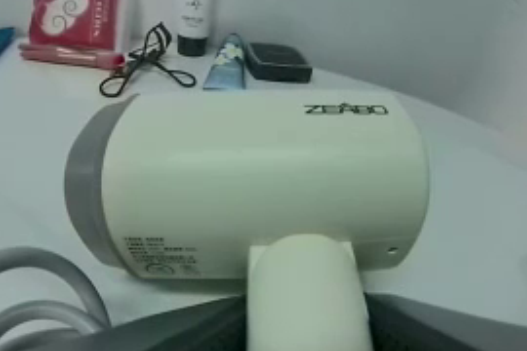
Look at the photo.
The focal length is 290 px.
<question>I'm wondering whether the barrel seen at (258, 190) is less wide than 2.3cm.</question>
<answer>no</answer>
